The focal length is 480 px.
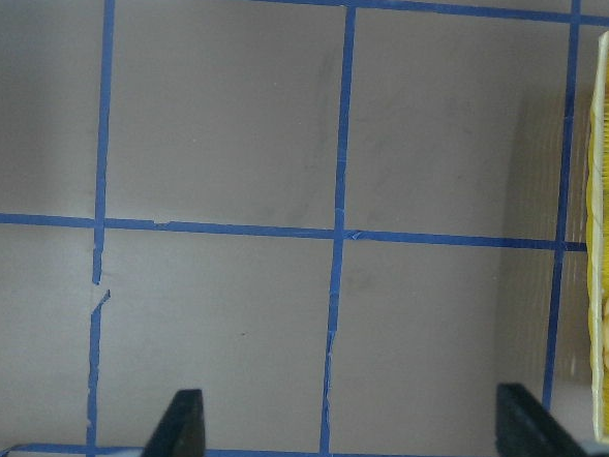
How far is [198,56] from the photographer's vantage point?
47.7cm

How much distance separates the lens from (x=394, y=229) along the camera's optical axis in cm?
49.6

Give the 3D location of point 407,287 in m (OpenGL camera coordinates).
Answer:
(0.108, -0.062, -0.501)

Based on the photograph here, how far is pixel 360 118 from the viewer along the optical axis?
48.6cm

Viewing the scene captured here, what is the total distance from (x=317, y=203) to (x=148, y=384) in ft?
0.841

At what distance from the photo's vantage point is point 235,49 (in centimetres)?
47.7

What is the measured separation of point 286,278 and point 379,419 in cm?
18.0

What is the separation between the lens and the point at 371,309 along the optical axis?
1.644ft

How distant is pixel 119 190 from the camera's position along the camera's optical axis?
48.4 cm

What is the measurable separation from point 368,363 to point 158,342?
21.9cm

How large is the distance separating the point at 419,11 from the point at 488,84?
0.102 m

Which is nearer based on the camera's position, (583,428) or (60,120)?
(60,120)

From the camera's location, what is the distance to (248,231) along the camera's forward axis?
0.491 metres

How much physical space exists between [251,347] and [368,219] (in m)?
0.180

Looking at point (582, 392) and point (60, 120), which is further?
point (582, 392)

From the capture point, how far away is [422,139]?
0.490m

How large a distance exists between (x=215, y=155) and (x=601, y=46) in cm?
38.0

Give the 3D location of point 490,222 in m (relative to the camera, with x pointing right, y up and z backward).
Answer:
(0.194, 0.006, -0.498)

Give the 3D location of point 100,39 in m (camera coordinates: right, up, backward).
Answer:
(-0.200, 0.186, -0.473)

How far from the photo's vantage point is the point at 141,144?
481 millimetres
